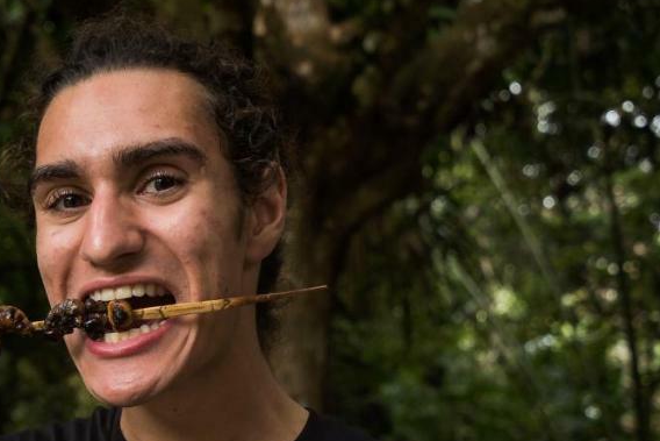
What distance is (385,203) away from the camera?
15.3 feet

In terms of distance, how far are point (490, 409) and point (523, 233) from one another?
1.40 m

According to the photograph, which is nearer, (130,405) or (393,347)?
(130,405)

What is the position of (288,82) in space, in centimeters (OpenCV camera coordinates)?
(-15, -48, 429)

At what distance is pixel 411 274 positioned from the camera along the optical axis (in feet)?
21.9

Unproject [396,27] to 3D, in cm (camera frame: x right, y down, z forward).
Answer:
(26, -74, 474)

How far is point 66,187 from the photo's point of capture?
5.63ft

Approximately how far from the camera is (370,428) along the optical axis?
8.81 metres

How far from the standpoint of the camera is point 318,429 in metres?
1.70

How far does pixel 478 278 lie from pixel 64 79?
5995 millimetres

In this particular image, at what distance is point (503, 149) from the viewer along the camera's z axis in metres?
7.68

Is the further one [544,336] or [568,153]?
[544,336]

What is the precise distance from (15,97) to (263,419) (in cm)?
267

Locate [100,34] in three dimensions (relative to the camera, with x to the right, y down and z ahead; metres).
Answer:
(-0.35, -0.28, 1.87)

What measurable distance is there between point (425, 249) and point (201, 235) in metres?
5.08

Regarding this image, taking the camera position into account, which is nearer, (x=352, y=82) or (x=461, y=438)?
(x=352, y=82)

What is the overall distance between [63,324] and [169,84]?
0.39 meters

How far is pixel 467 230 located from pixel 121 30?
635 centimetres

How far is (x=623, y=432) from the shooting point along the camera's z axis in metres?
8.32

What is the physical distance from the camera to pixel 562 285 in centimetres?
818

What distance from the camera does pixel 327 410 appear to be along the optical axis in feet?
16.1

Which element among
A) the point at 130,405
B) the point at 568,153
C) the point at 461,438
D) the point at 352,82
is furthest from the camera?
the point at 461,438

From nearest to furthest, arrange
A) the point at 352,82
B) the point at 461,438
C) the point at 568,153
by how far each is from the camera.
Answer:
the point at 352,82
the point at 568,153
the point at 461,438
